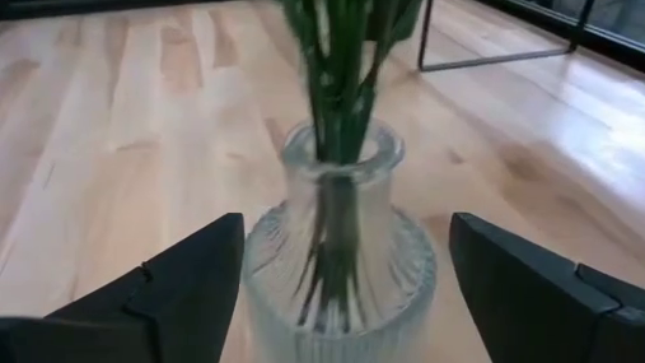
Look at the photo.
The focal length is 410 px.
Input: Tell me the distance from the viewpoint to the point at column 321, row 268. Round it. Reply in plain English.
Output: The camera is 11 centimetres from the point at column 321, row 268.
Input: What's the distance to the point at column 406, row 66 from the camera position? Round it. Reply in plain English.
Output: Somewhere near 46 centimetres.
Input: Camera-to-point at column 307, row 250 range? Round it. Reply in plain English.
Output: Its depth is about 11 centimetres.
Input: Give the 3D distance separating the point at column 449, row 8 and the point at column 321, row 268. Round it. Reply in plain English.
Output: Roughly 63 centimetres in a straight line.
